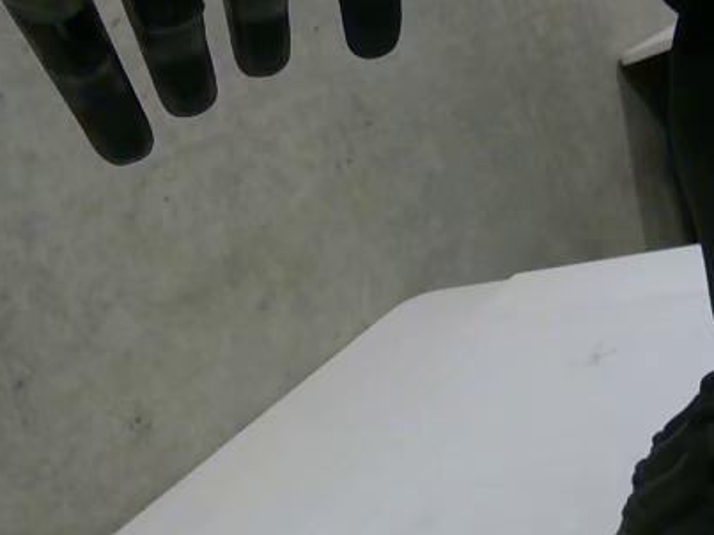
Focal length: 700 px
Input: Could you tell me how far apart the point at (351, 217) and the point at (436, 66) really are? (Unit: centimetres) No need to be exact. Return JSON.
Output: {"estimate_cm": 34}
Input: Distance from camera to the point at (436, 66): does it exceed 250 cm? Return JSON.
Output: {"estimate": false}
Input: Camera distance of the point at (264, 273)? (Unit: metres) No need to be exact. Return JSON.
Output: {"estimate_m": 0.84}
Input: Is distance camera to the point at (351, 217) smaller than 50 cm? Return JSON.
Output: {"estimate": false}
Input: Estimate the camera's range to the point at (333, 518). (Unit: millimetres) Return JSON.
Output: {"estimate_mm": 509}
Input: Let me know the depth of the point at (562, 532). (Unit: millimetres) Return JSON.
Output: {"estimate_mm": 386}
